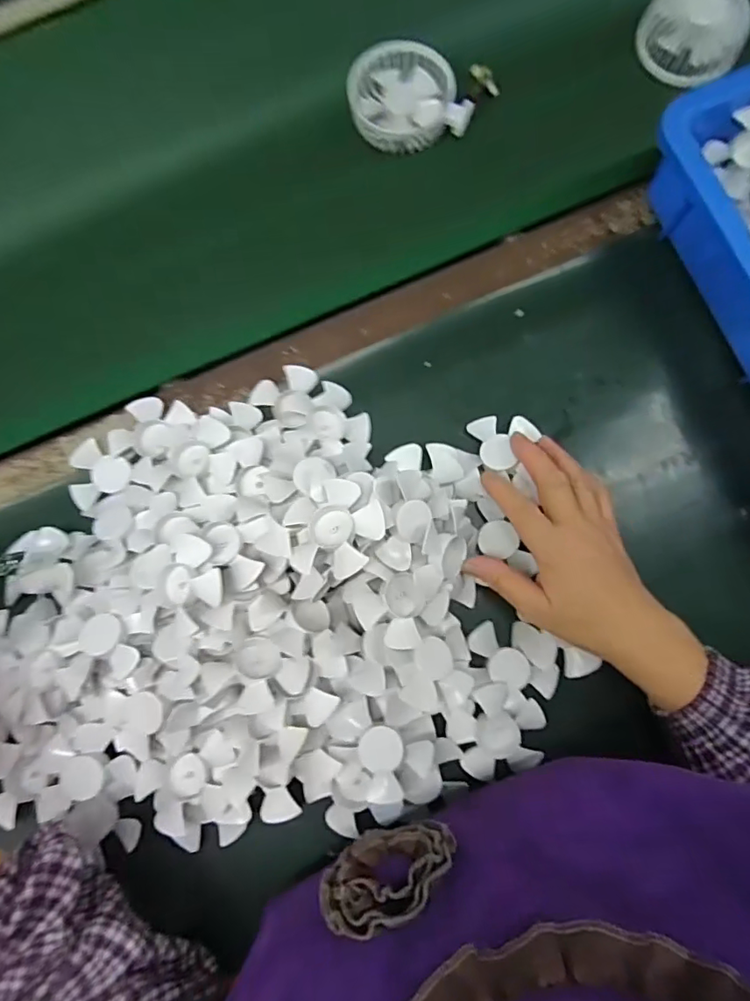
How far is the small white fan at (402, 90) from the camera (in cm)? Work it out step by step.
Opposite edges: (349, 106), (473, 106)
Actual size ≈ 11.0 cm
Size in pixels = 473 − 349 = 124 px
Focal length ≈ 540 px
Depth = focal length × actual size / size in pixels = 540 × 11.0 / 124 = 47.9 cm
